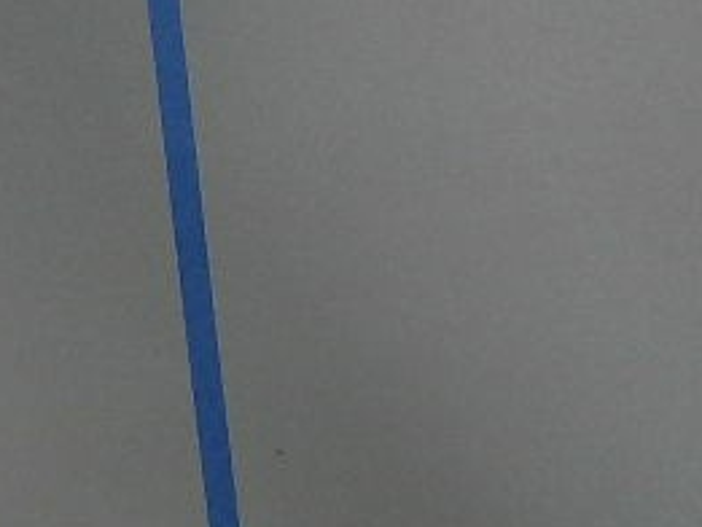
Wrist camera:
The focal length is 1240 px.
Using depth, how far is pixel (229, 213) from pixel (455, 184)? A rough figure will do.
They're about 7 centimeters apart.

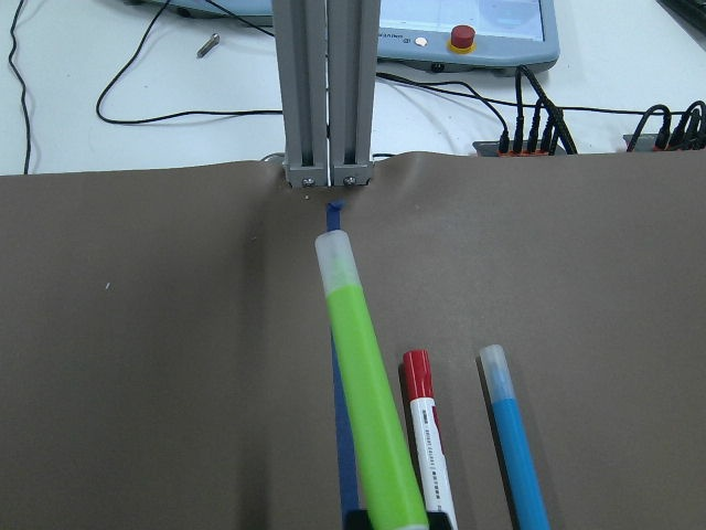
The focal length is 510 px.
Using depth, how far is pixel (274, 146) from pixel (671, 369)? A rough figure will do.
They're about 45 centimeters apart.

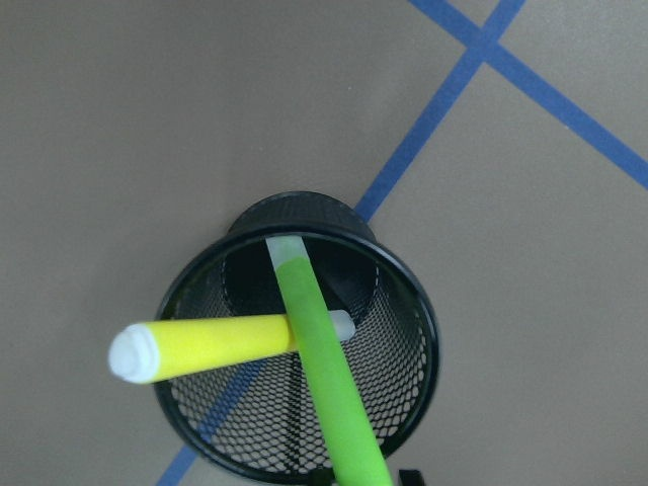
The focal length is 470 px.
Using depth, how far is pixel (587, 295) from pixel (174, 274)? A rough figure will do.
They're about 22 centimeters apart.

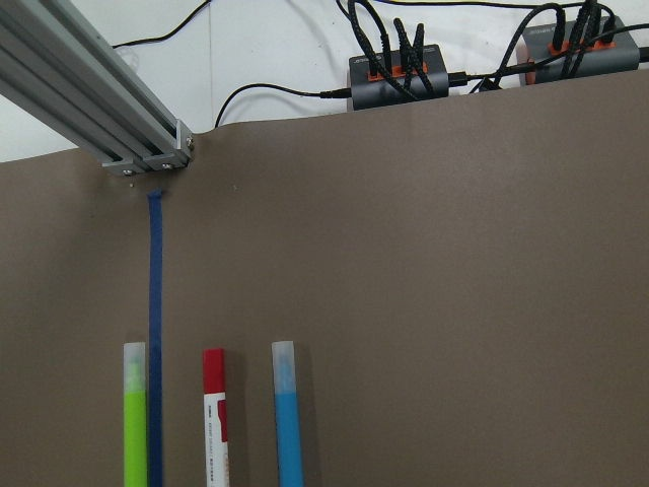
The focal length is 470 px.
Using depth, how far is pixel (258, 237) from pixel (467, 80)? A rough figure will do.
They're about 27 centimeters apart.

